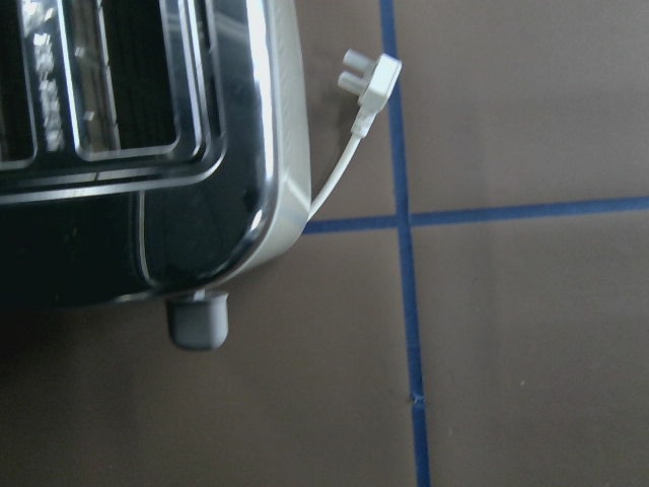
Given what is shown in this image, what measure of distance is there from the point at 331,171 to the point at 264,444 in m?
0.211

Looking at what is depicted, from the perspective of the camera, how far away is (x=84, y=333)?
1.178 ft

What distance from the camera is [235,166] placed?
166 millimetres

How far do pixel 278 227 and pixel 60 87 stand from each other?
95 mm

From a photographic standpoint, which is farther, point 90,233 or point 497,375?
point 497,375

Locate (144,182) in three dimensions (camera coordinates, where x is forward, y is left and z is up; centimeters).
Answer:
(16.6, 6.4, 2.3)

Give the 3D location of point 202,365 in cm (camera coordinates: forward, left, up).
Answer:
(35.6, 9.3, -9.0)

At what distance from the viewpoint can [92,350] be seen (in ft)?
1.179

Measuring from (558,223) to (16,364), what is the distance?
0.421 meters

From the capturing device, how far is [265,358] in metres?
0.354

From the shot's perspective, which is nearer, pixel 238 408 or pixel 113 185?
pixel 113 185

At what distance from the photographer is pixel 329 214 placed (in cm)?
34.7

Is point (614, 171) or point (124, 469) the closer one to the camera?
point (614, 171)

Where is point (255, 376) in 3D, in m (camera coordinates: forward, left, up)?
(0.355, 0.053, -0.098)

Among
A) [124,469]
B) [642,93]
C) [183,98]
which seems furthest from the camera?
[124,469]

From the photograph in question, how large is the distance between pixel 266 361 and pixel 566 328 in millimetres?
221

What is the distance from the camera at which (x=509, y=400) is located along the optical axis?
0.347 metres

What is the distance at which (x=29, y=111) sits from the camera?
0.556ft

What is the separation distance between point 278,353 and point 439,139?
0.197 metres

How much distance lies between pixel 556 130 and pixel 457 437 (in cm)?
23.5

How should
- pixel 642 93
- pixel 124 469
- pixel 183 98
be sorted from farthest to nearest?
pixel 124 469, pixel 642 93, pixel 183 98

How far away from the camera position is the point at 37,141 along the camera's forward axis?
170 mm

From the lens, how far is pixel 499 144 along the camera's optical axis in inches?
13.34
